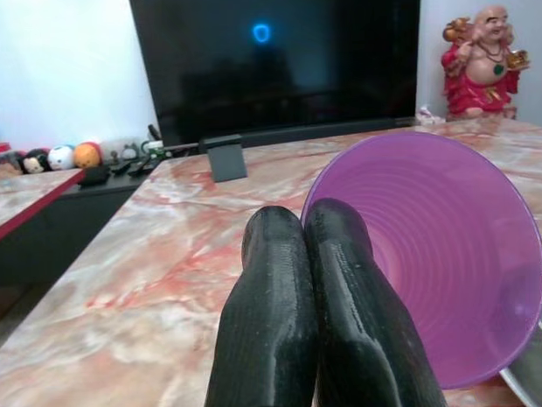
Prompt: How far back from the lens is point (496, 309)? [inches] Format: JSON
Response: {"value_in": 5}

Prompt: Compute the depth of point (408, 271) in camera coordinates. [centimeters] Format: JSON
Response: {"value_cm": 15}

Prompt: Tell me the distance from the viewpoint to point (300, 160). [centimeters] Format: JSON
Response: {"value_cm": 73}

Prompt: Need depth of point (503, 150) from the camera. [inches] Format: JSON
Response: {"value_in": 24}

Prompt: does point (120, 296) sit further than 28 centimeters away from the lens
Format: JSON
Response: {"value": true}

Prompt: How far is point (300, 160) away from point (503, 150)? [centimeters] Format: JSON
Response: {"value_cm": 37}

